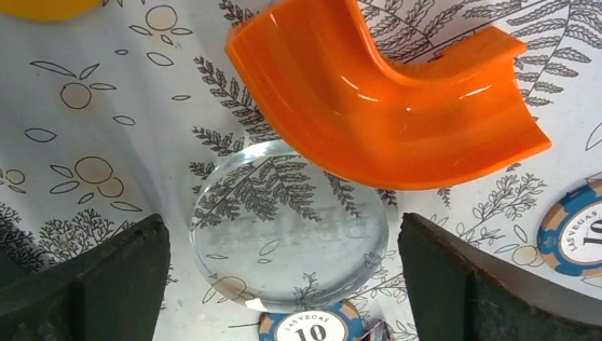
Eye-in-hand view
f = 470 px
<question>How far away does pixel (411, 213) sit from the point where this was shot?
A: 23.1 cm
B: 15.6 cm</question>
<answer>B</answer>
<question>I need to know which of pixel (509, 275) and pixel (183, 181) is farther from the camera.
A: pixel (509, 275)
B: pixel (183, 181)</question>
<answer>B</answer>
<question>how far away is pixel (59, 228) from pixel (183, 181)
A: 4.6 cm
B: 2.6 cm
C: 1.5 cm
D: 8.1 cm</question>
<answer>A</answer>
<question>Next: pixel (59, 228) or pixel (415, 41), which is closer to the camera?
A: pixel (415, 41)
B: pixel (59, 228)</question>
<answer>A</answer>
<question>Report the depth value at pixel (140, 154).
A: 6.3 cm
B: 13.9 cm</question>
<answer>B</answer>
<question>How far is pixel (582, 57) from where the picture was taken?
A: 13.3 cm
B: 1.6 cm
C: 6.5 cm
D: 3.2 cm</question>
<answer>A</answer>
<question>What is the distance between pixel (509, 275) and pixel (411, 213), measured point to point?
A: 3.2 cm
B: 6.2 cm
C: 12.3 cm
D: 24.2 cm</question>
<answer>B</answer>
